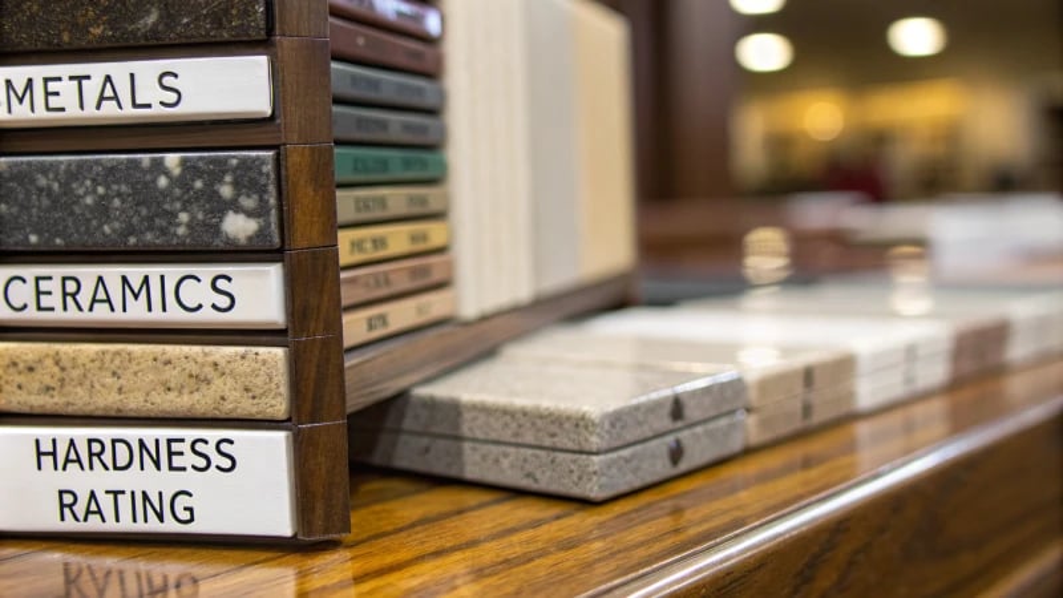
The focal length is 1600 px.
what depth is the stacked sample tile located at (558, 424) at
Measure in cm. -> 43.4
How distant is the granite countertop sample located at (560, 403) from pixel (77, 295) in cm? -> 13.0
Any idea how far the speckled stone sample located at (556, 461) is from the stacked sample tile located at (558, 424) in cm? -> 1.0
